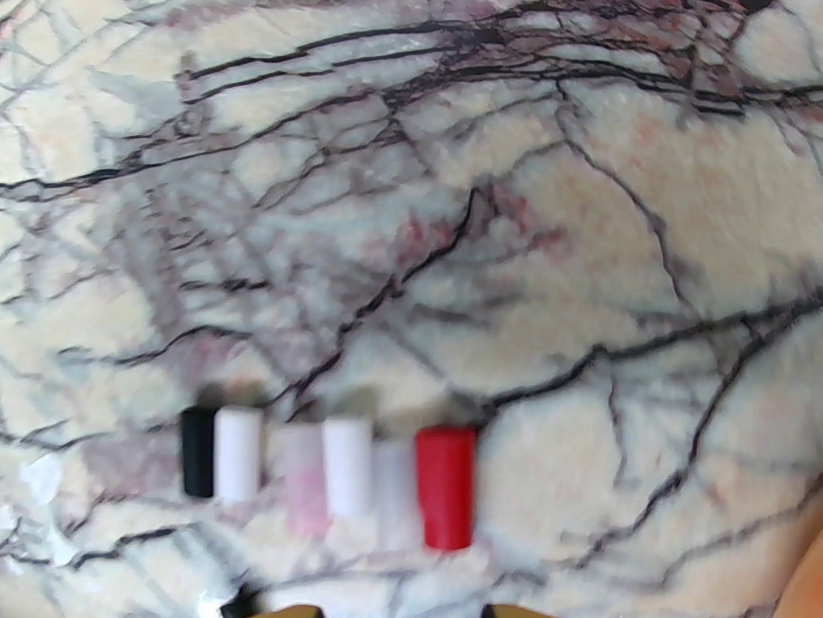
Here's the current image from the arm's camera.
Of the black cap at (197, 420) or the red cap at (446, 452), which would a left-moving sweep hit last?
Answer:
the black cap
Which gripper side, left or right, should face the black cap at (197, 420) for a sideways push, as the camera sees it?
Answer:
left
